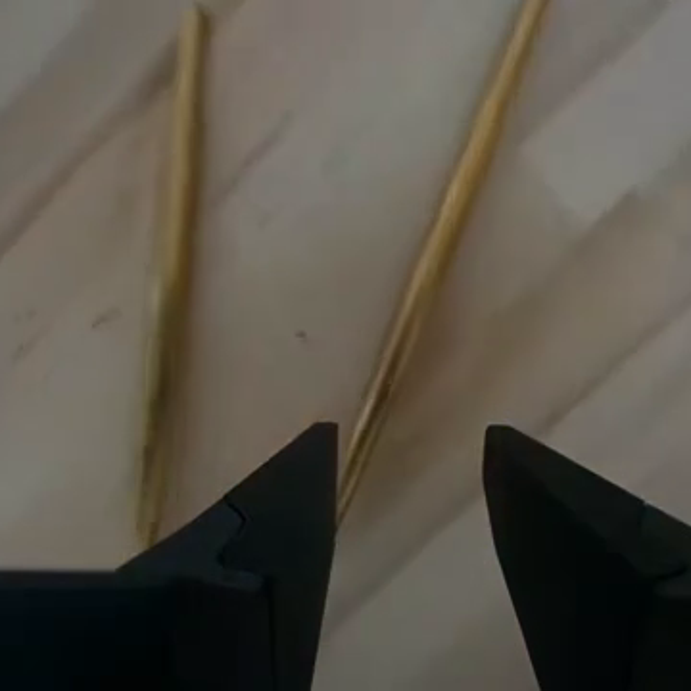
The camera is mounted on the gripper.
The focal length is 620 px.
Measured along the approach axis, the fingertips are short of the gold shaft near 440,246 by 0.028 m.
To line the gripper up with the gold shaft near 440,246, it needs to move 0.005 m to the right.
